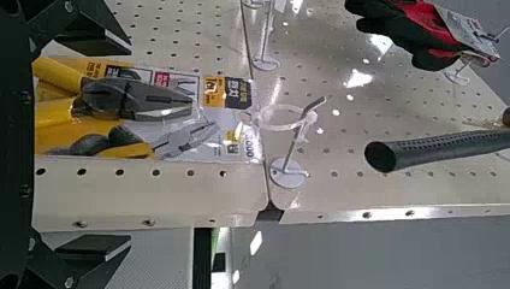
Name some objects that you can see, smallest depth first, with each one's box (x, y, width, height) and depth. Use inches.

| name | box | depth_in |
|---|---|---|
| black tool handle | [364, 129, 146, 44] | 6.0 |
| metal display hook | [259, 96, 68, 93] | 9.7 |
| red black work glove | [345, 0, 124, 71] | 11.4 |
| metal display hook | [253, 0, 27, 71] | 13.8 |
| metal display hook | [444, 52, 48, 33] | 16.7 |

